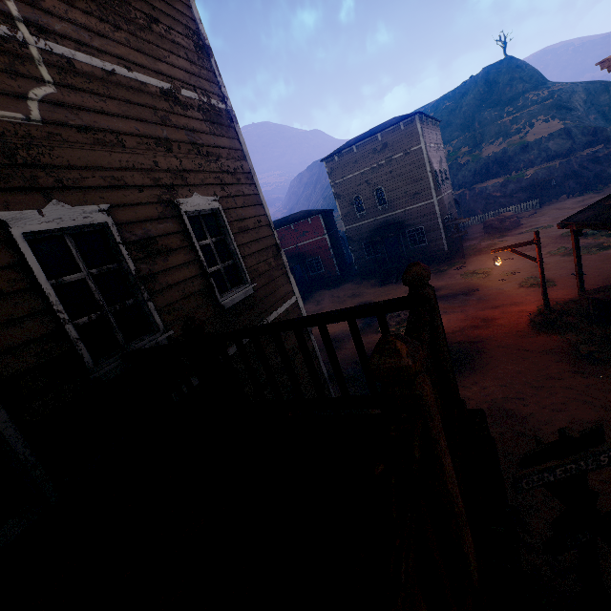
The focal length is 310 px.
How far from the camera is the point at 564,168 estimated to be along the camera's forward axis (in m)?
32.5

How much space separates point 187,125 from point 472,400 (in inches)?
391

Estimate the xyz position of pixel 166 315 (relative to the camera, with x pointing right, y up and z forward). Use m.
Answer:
(-1.75, -0.13, 3.85)

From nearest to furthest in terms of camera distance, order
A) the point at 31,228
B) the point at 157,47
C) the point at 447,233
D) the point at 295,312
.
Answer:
the point at 31,228 < the point at 157,47 < the point at 295,312 < the point at 447,233

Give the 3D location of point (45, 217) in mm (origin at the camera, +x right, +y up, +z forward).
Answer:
(-2443, 829, 2869)

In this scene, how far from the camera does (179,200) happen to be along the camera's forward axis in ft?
14.4

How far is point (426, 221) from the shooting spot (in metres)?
24.1

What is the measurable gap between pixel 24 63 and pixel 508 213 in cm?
3397

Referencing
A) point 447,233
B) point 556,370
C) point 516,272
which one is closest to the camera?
point 556,370

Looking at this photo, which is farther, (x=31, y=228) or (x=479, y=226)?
(x=479, y=226)

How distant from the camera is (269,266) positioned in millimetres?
6164

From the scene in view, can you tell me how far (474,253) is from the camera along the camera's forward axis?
23.8 meters

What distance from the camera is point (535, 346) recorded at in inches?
420

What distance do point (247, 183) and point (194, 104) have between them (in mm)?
1519

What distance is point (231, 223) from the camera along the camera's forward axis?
5363 millimetres

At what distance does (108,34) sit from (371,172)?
77.4 feet

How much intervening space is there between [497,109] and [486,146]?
1109cm

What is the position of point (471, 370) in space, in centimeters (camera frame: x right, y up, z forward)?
(573, -226, 1056)

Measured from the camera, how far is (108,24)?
12.9ft

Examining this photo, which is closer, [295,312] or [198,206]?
[198,206]

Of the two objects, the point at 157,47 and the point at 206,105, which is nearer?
the point at 157,47

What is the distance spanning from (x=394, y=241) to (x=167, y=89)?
31899 millimetres

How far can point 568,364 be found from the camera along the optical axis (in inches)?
365
